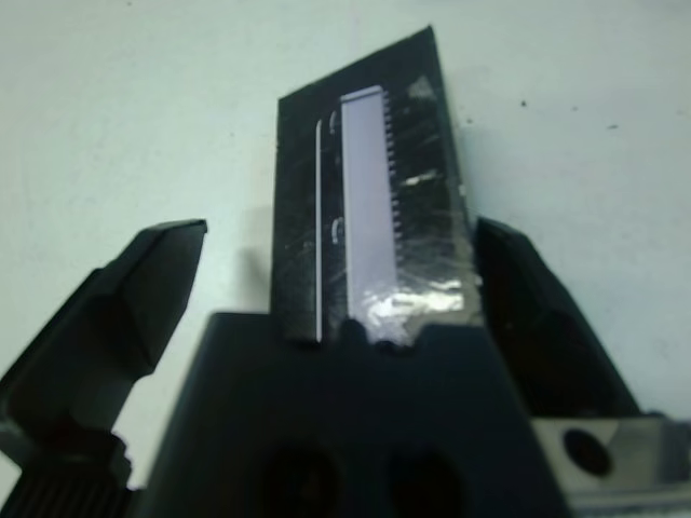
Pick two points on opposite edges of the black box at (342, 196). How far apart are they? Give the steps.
Actual size ≈ 5.9 cm
Edge pixels: (274, 207), (460, 179)
Apparent size = √((460 - 274)² + (207 - 179)²) = 188 px
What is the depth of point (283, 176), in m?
0.112
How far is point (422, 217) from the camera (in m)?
0.089
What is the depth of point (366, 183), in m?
0.098
